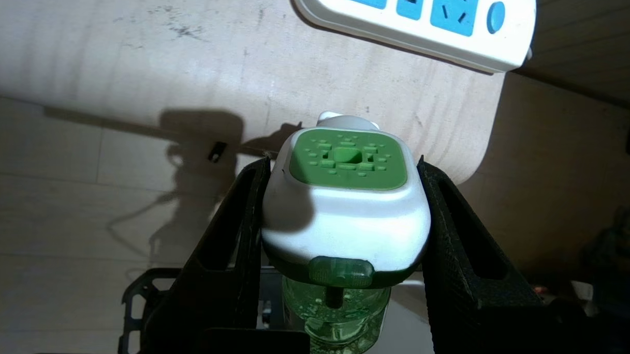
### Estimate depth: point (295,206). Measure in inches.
Looks like 3.2 inches.

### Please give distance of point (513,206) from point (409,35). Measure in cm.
It comes to 129.3 centimetres.

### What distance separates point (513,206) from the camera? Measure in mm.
Roughly 1285 millimetres.

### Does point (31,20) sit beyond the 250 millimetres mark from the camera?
no

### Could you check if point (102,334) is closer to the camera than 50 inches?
yes

